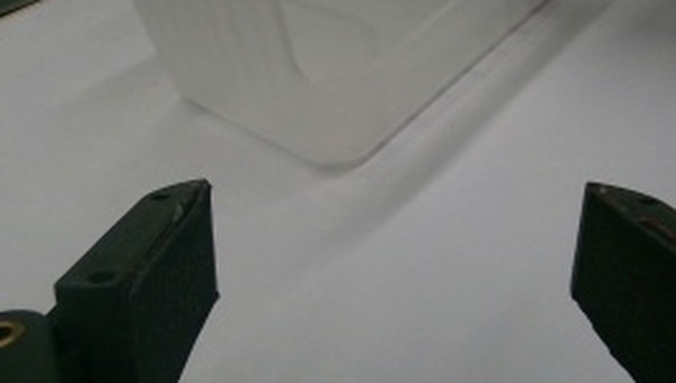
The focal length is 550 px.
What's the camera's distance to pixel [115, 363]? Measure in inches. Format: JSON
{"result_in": 2.7}
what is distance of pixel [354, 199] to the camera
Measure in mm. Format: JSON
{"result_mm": 236}
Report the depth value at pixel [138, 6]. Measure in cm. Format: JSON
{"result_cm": 26.1}
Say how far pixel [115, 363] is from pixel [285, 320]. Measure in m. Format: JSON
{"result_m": 0.131}
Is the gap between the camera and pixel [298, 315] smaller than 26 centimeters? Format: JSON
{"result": true}
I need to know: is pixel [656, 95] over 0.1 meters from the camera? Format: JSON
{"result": true}
